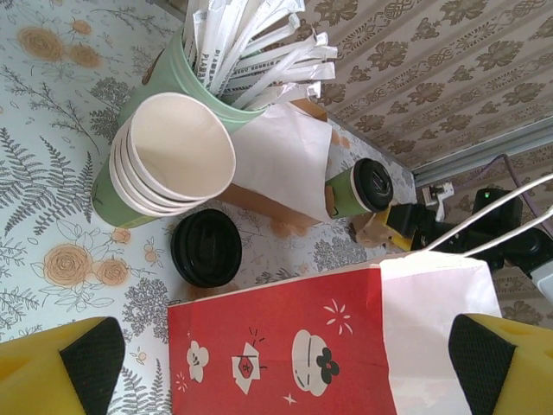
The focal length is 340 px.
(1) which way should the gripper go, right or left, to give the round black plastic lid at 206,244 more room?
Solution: Right
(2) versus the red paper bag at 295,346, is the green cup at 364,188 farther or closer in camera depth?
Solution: Farther
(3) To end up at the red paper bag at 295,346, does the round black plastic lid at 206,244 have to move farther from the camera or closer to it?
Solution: Closer
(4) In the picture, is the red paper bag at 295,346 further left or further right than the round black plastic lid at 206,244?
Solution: Right
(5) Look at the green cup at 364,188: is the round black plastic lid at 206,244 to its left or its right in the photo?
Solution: Left
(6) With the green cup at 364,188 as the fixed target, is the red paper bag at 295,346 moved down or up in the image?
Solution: Up
